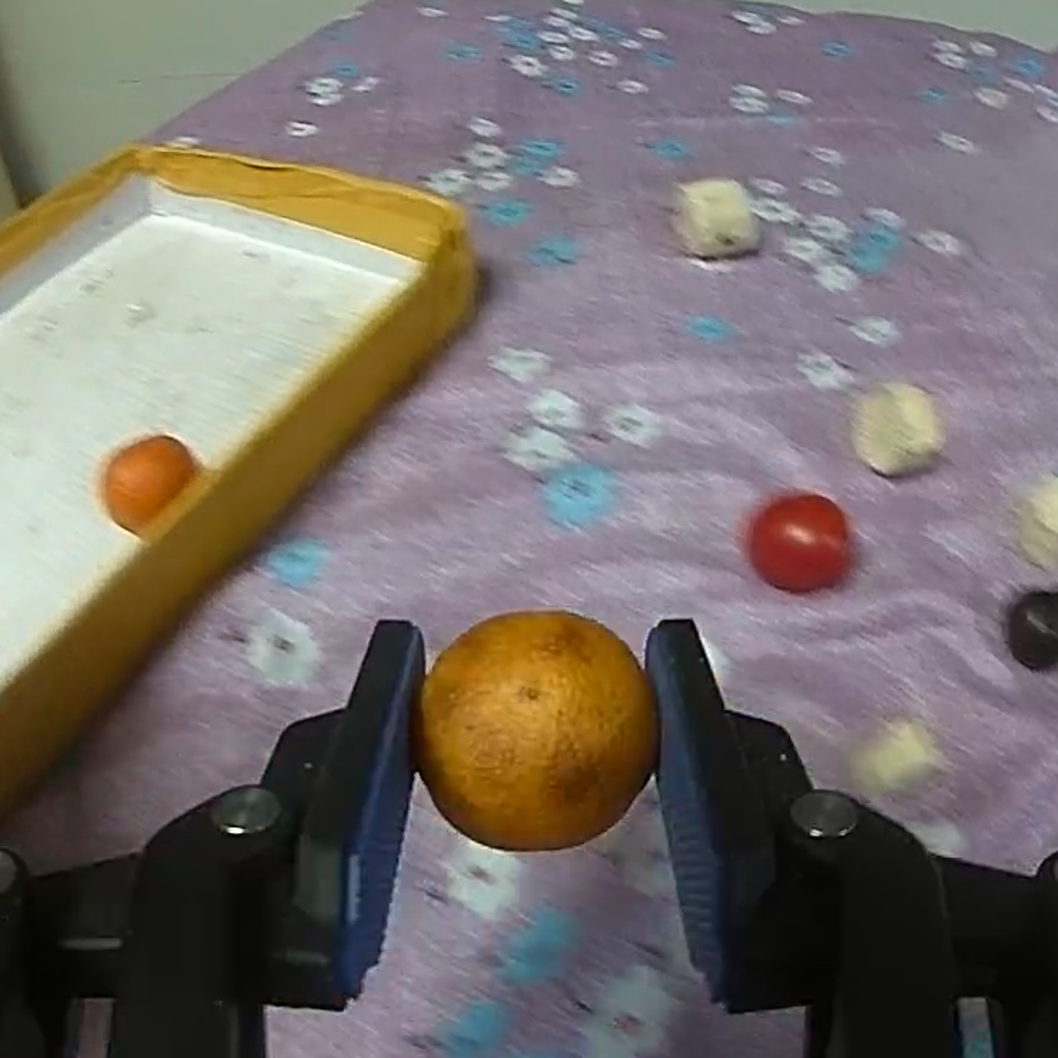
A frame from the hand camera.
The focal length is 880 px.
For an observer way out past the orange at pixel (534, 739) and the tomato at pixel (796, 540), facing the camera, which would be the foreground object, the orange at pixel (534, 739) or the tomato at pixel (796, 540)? the tomato
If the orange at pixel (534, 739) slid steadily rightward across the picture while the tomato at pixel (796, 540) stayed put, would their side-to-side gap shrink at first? yes
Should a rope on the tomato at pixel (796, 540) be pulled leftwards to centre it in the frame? yes
